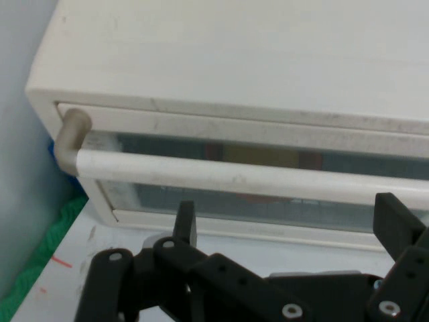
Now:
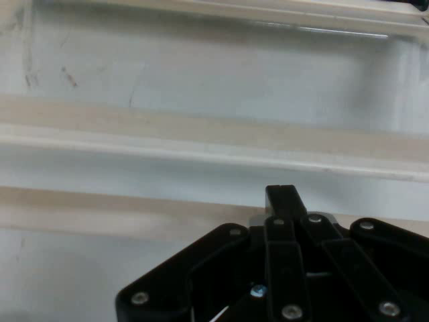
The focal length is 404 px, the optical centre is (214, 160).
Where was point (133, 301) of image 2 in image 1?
on the gripper
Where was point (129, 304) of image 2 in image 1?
on the gripper
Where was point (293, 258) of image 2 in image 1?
on the gripper
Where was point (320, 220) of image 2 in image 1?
on the gripper
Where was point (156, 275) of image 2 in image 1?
on the gripper
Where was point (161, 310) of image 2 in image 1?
on the gripper
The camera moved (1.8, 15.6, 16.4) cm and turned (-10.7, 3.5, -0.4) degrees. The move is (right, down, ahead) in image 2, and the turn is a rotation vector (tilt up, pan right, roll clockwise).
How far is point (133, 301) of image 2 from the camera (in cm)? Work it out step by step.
Same point in image 1: it moves with the camera, so can't triangulate
Depth by eye ≈ 10.6 cm
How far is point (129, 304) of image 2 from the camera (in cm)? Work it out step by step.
Same point in image 1: it moves with the camera, so can't triangulate
Depth by eye ≈ 10.5 cm
